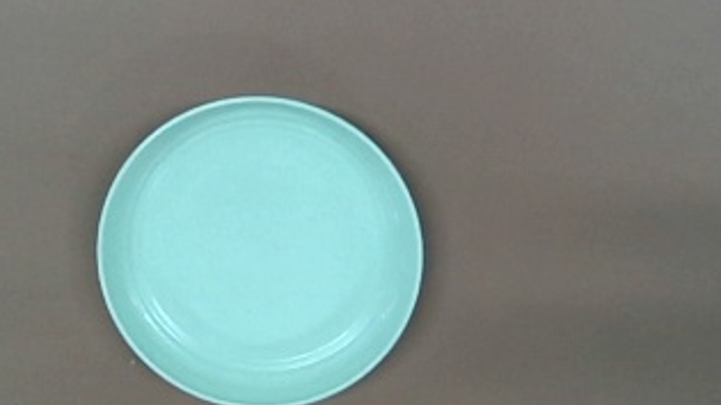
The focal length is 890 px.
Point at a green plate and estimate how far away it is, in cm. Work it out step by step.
Position in the image: (257, 234)
Edge pixels: (99, 252), (422, 252)
Size in pixels = 422 - 99 = 323 px
True size: about 19.8 cm
Depth = focal length * true size / size in pixels = 890 * 19.8 / 323 = 54.6 cm
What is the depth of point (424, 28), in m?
0.538
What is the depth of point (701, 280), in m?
0.562
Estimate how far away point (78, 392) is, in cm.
58.6
